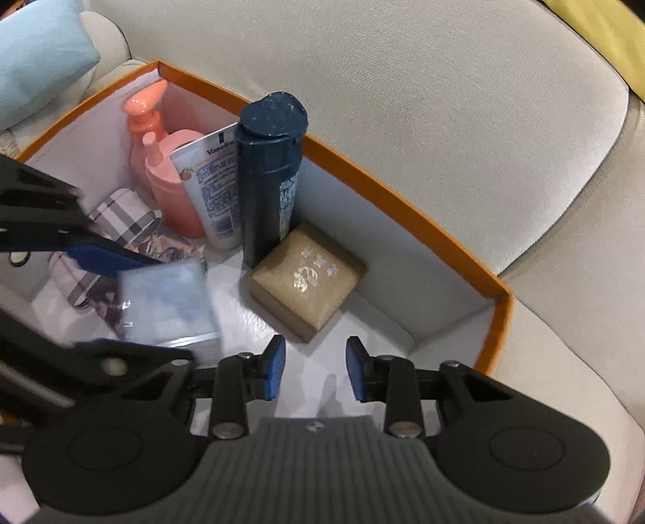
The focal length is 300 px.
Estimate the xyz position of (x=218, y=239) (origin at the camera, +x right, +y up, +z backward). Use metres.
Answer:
(-0.081, 0.027, -0.249)

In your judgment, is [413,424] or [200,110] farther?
[200,110]

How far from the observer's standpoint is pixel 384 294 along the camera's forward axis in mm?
251

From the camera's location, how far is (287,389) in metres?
0.224

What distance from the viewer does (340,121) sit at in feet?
1.192

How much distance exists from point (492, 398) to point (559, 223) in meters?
0.354

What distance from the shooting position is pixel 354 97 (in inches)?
13.16

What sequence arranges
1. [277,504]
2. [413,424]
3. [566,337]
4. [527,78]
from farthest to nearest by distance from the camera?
[566,337]
[527,78]
[413,424]
[277,504]

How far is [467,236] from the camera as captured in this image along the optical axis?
363 millimetres

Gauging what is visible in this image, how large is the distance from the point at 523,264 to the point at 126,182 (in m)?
0.506

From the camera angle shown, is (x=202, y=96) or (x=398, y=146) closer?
(x=202, y=96)

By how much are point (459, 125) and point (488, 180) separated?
0.248 ft

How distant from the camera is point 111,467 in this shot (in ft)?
0.122

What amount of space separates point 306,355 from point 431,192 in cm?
26.1

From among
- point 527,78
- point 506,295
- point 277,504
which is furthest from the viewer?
point 527,78

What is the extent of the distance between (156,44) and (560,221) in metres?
0.743

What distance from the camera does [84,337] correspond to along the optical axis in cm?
21.3

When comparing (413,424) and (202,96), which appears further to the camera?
(202,96)

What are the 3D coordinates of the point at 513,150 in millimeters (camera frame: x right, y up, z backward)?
(233, 140, -274)

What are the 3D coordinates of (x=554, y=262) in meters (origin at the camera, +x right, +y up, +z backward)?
(0.327, 0.012, -0.312)

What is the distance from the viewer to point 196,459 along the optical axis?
0.150 ft

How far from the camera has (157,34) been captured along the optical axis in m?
0.392

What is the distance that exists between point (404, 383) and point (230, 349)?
0.586 feet
